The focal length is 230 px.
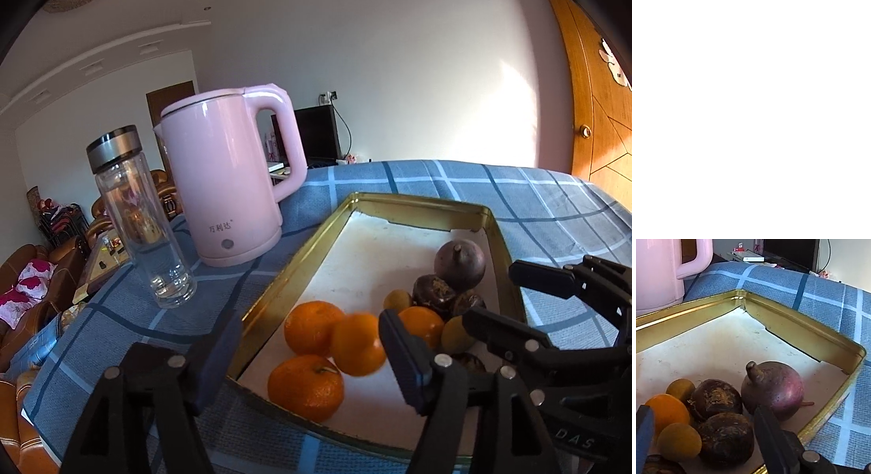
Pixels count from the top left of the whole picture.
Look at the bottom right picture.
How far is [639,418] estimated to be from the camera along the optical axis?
0.094 m

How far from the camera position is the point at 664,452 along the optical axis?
0.126 meters

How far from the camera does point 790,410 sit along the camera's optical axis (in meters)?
0.175

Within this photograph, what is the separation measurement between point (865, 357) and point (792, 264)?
5.869 ft

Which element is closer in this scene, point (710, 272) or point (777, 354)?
point (777, 354)

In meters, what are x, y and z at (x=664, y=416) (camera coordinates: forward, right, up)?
(0.148, -0.060, -0.042)

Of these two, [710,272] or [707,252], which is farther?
[710,272]

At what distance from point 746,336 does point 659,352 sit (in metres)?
0.112

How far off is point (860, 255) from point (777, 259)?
85.6 cm

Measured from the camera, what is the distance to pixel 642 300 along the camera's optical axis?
0.319 m

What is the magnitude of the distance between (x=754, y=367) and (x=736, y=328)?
0.152 m

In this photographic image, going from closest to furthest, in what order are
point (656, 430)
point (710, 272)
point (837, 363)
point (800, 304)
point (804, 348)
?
1. point (656, 430)
2. point (837, 363)
3. point (804, 348)
4. point (800, 304)
5. point (710, 272)

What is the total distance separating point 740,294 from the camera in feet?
1.051

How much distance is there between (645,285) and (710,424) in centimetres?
25.8

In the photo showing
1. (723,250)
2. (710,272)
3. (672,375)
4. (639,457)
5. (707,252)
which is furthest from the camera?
(723,250)

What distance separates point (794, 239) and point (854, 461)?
1.889 m

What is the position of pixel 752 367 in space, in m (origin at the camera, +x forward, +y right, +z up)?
(0.166, 0.000, -0.008)

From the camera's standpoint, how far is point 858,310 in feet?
1.145

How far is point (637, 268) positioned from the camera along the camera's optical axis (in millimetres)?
293

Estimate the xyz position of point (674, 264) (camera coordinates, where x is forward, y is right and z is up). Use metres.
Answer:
(0.330, -0.120, 0.144)

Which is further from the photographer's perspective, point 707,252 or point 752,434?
point 707,252

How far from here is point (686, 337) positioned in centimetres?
27.8

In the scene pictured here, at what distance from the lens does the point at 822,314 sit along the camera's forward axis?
354mm
